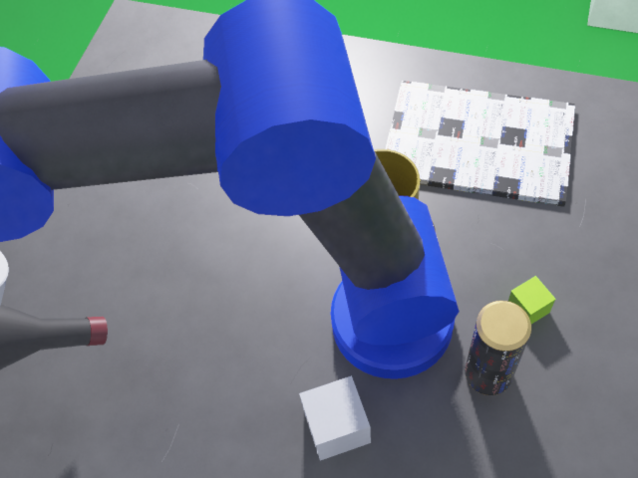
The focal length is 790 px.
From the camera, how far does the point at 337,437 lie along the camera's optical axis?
79.1 centimetres

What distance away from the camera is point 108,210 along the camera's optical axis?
40.26 inches

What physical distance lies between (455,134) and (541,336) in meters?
0.296

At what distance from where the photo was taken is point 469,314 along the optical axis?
0.912 m

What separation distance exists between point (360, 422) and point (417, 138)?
0.407 metres

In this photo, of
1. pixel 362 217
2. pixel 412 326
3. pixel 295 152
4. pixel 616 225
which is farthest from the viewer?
pixel 616 225

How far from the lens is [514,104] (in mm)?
1054

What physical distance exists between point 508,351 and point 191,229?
0.440m

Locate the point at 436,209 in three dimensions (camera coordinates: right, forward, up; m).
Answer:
(0.148, 0.989, 0.037)

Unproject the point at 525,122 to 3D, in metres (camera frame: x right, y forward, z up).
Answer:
(0.274, 1.036, 0.154)

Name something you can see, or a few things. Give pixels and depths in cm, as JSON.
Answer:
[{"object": "can", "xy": [496, 347], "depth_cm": 74.9}, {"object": "block", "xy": [532, 299], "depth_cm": 87.8}, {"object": "cube", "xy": [336, 417], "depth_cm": 80.1}, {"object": "book", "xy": [484, 141], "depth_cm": 102.5}]

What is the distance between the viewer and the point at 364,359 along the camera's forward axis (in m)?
0.857

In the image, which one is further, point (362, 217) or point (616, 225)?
point (616, 225)

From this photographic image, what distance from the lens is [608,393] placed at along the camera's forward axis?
852 millimetres

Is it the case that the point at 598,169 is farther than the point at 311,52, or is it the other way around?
the point at 598,169

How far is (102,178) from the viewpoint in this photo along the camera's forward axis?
1.928 ft

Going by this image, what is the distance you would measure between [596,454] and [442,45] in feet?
4.796

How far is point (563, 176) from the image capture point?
0.988m
